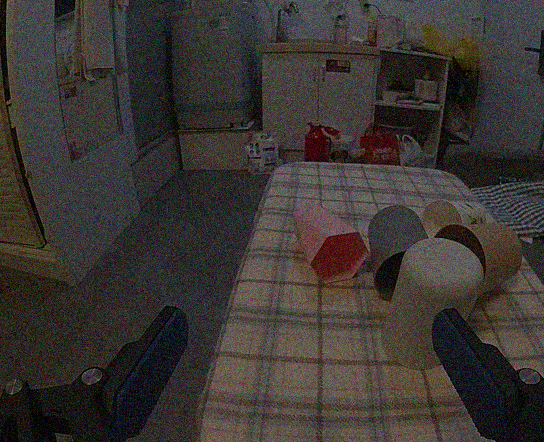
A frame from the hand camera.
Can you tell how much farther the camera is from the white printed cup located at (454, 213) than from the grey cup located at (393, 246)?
53 mm
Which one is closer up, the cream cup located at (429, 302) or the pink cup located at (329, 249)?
The cream cup
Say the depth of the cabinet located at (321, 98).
1826 mm
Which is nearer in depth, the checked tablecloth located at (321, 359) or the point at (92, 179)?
The checked tablecloth located at (321, 359)
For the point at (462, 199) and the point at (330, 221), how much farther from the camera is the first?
159 mm
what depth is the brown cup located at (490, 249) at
255 mm
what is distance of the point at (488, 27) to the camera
1451 mm
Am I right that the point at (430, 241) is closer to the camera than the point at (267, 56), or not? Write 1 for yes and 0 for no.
1
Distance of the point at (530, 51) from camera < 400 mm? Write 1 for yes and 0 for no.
0
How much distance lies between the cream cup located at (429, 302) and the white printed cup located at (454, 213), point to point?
197 mm
